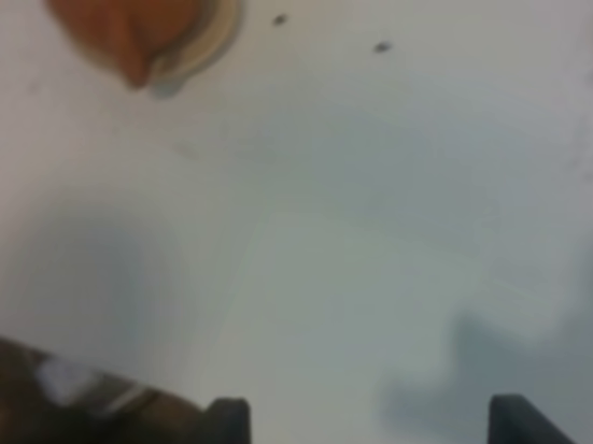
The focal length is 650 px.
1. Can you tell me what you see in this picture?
It's a blurry view of a pale surface with a reddish-brown object on a round tan base in one corner, a couple of small dark specks, and the dark tips of my gripper at the edge.
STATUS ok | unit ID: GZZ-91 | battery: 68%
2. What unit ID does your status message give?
The unit ID is GZZ-91.
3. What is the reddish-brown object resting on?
A round tan base
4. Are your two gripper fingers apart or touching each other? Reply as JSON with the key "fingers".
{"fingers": "apart"}
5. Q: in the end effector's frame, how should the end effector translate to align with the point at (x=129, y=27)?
10.8 cm left, 5.2 cm up.
